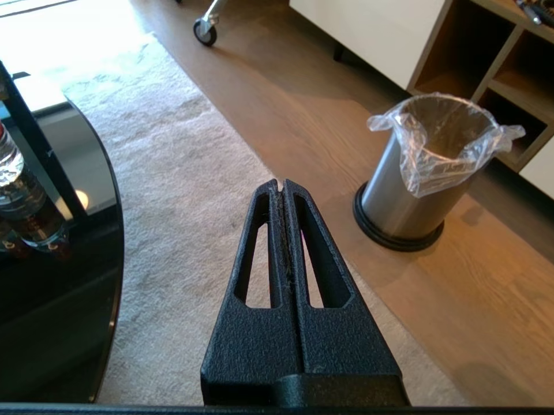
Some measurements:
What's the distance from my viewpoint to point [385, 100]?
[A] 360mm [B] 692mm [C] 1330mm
C

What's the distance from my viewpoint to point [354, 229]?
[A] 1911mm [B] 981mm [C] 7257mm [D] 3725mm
B

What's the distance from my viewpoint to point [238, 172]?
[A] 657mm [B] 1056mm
B

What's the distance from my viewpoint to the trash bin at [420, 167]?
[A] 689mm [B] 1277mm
A

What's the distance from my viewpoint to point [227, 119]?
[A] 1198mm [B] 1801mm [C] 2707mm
A

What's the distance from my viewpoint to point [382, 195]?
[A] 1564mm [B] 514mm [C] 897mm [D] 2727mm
C

